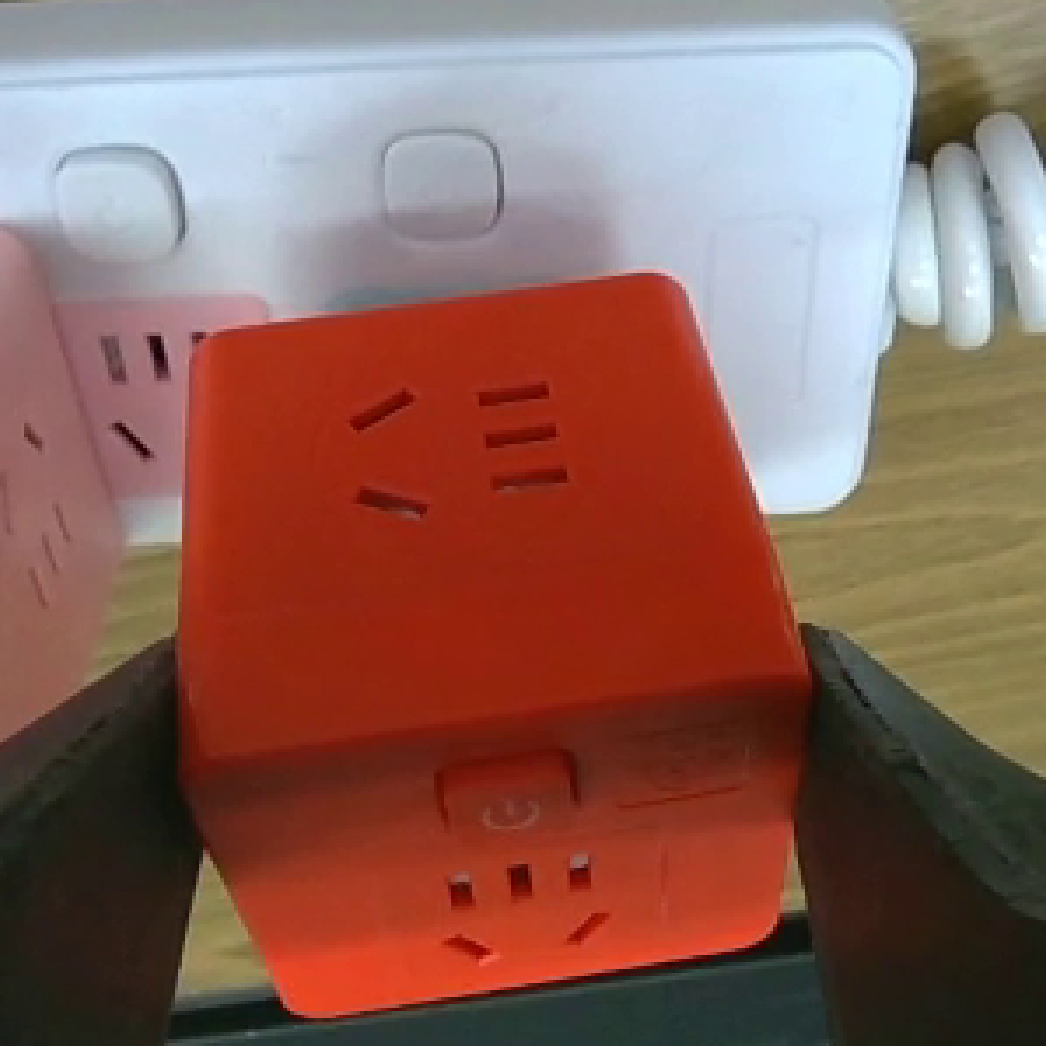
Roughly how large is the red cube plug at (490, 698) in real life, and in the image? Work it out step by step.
True size ≈ 7.6 cm
Edge pixels: (435, 305), (531, 981)
Apparent size = √((531 - 435)² + (981 - 305)²) = 683 px
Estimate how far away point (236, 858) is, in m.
0.132
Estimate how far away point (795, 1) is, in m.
0.179
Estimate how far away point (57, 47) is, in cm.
17.5
